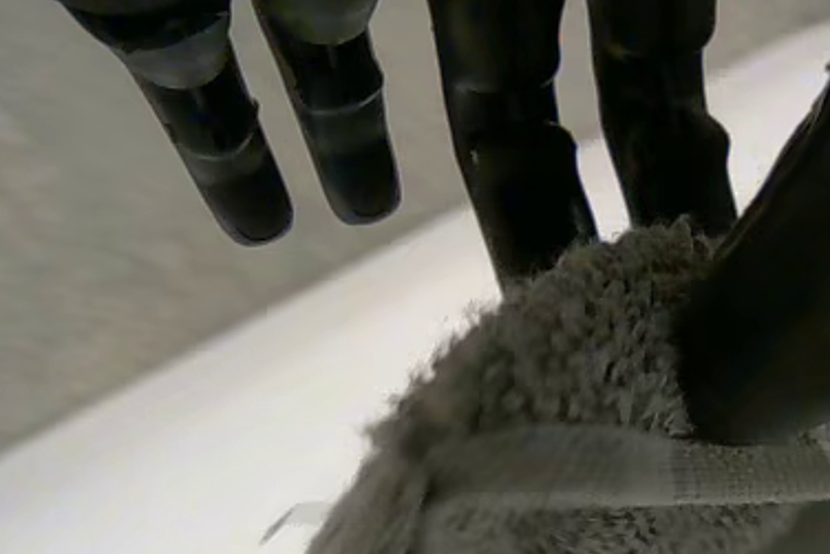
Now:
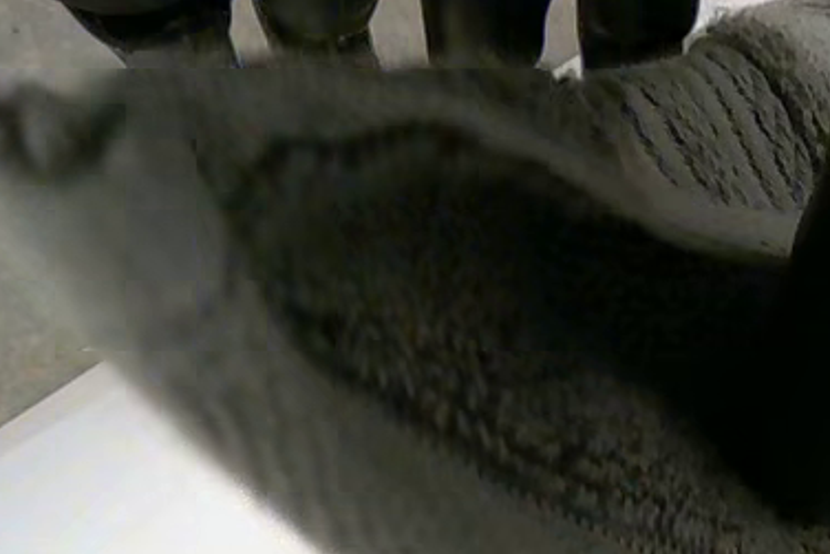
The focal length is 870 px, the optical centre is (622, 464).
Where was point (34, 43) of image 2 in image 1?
out of view
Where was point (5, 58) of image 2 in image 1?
out of view
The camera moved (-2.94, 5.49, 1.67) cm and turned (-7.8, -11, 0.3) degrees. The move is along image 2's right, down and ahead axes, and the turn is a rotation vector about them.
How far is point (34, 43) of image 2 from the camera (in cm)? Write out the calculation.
In image 1: out of view, so can't triangulate
Estimated depth ≈ 52.7 cm
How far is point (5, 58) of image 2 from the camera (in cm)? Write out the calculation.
In image 1: out of view, so can't triangulate
Estimated depth ≈ 52.4 cm
